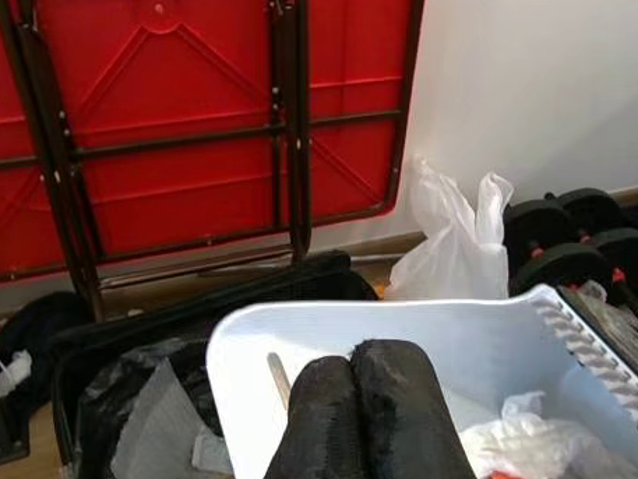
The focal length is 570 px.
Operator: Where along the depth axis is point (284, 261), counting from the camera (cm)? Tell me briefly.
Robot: 113.8 centimeters.
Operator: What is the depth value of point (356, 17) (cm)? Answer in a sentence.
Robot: The depth is 94.9 centimeters.
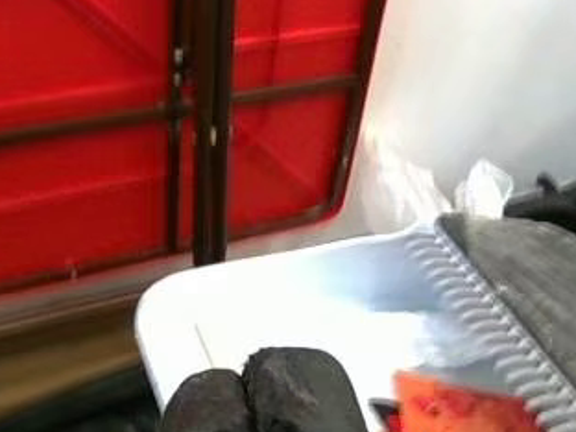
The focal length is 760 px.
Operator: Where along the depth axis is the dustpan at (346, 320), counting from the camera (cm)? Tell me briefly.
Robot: 31.2 centimeters.
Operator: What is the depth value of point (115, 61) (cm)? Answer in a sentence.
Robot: The depth is 79.5 centimeters.
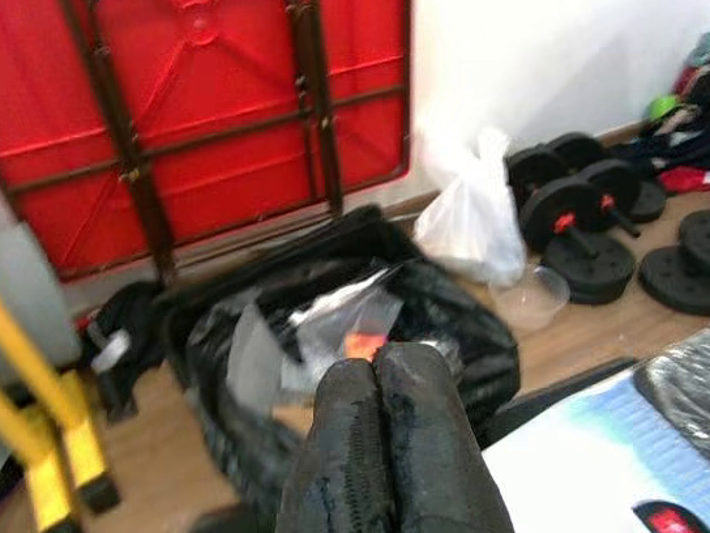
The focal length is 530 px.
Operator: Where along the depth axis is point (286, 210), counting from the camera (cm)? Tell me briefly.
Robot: 119.8 centimeters.
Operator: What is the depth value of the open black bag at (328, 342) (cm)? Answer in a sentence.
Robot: The depth is 88.6 centimeters.
